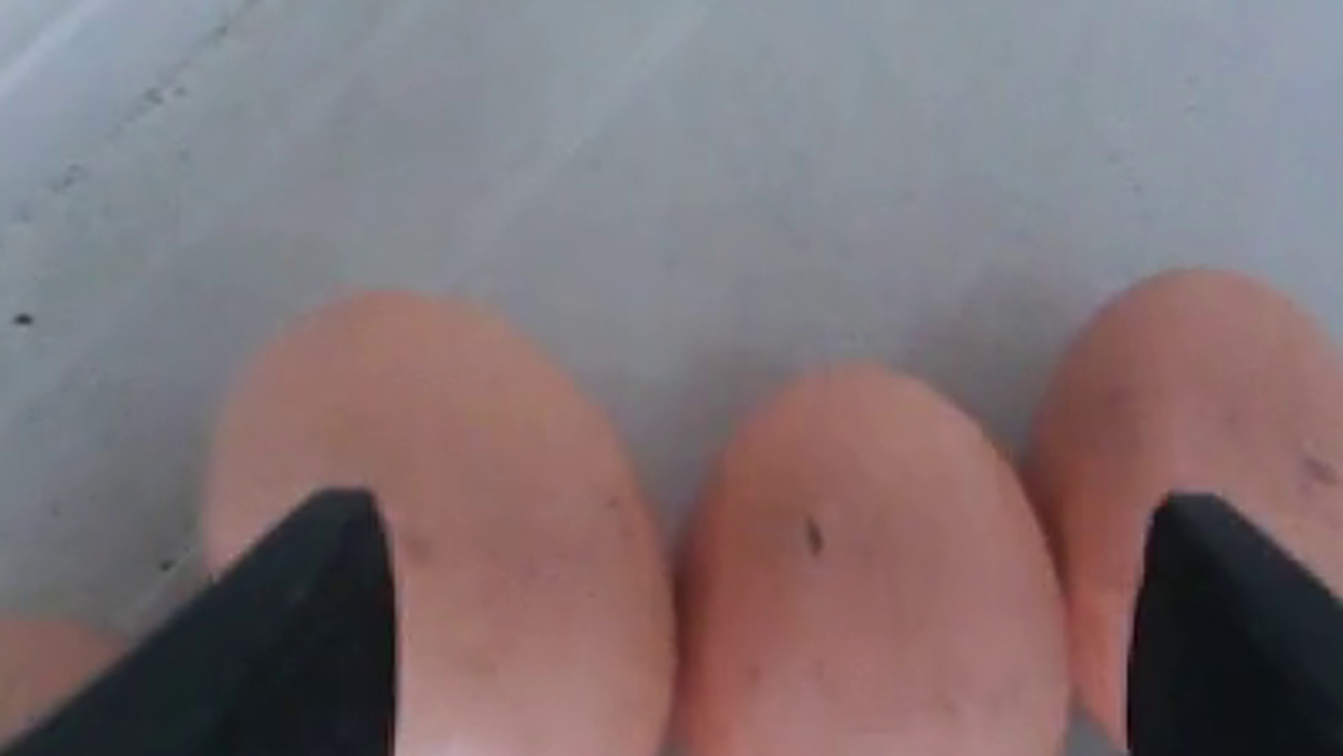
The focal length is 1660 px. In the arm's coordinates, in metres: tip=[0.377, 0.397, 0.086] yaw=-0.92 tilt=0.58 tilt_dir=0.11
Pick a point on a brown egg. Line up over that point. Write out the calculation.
Brown egg: pixel (875, 642)
Spot straight below the gripper: (627, 550)
Error right in the image ≈ 0.025 m
Error up in the image ≈ -0.009 m
Image right, in the arm's axes = (cos(yaw), sin(yaw)) = (cos(-0.92), sin(-0.92)) = (0.606, -0.796)
Image up, in the arm's axes = (-sin(yaw), cos(yaw)) = (0.796, 0.606)
Move = error right · image right + error up · image up = 0.025 · (0.606, -0.796) + (-0.009) · (0.796, 0.606) = (0.008, -0.025) m
New position = tip + move = (0.377, 0.397) + (0.008, -0.025) = (0.385, 0.372) m
Length of the move = √(0.008² + (-0.025)²) = 0.026 m
Already lined up (within 0.02 m)? 0.026 ≥ 0.02, so no
